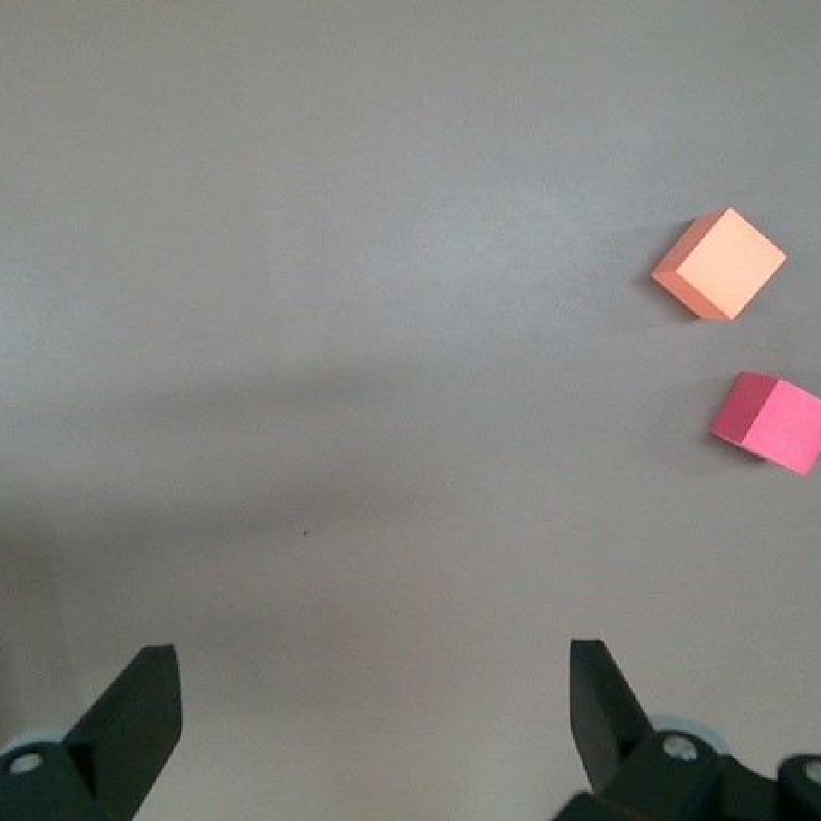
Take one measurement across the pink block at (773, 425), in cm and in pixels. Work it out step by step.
Physical span ≈ 6.1 cm
Edges: (759, 454), (794, 385)
Span in pixels = √((794 − 759)² + (454 − 385)²) = 77 px
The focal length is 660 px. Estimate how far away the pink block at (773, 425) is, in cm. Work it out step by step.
Depth = focal length × physical span / span in pixels = 660 × 6.1 / 77 = 52.3 cm
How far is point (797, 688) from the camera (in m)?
0.625
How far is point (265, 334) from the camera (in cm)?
56.9
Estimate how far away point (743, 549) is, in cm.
60.3
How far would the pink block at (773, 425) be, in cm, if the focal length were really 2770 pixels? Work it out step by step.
Depth = focal length × physical span / span in pixels = 2770 × 6.1 / 77 = 219.4 cm
